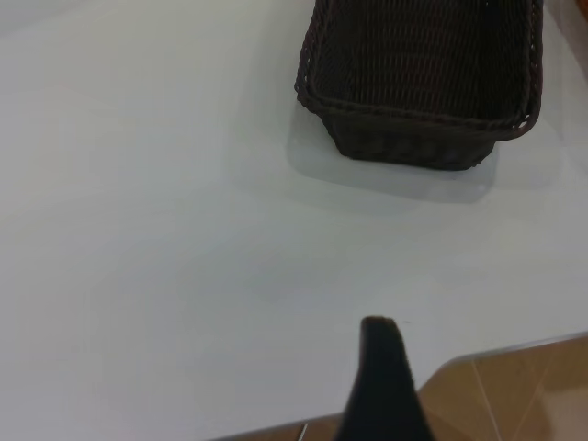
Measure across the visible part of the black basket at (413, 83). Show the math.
Real span ≈ 20.4 cm
Opposite edges: (294, 85), (542, 85)
Span in pixels = 542 - 294 = 248 px
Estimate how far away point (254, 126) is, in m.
0.578
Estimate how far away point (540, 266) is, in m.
0.499
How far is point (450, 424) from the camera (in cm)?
116.4
